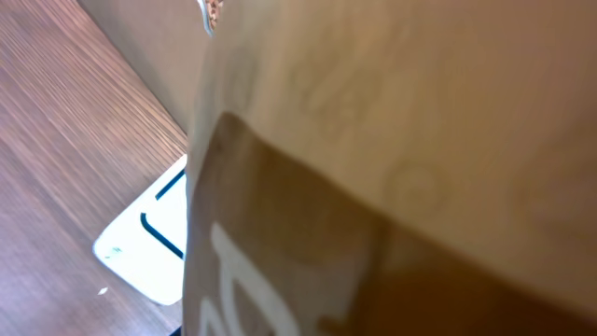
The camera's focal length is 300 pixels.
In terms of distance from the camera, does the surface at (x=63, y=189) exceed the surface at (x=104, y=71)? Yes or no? No.
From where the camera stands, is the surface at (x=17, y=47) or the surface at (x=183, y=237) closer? The surface at (x=183, y=237).
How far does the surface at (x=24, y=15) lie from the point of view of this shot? 13.6 inches.
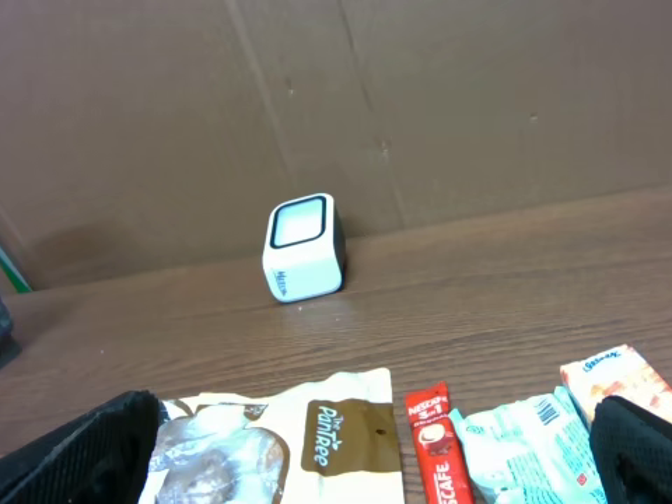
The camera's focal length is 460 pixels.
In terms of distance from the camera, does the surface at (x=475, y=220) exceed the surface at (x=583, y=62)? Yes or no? Yes.
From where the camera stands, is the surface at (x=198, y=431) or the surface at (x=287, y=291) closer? The surface at (x=198, y=431).
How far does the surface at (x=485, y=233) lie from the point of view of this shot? 21.9 inches.
